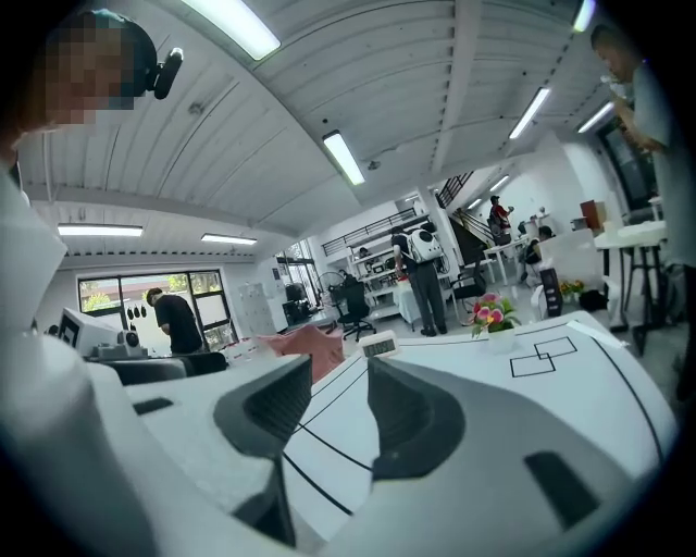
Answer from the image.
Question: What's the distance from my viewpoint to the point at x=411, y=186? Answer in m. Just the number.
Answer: 3.35

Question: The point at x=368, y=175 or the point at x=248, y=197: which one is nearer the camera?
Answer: point at x=248, y=197

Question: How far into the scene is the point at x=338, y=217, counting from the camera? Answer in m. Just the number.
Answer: 3.98

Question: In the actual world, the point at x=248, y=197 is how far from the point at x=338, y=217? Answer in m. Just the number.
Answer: 2.20

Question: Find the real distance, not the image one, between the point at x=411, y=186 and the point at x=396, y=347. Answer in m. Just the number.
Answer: 3.94

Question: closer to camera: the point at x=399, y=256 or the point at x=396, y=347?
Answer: point at x=396, y=347

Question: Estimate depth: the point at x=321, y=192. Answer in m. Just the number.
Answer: 2.93

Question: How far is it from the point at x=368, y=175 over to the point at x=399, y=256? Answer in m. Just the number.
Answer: 1.86

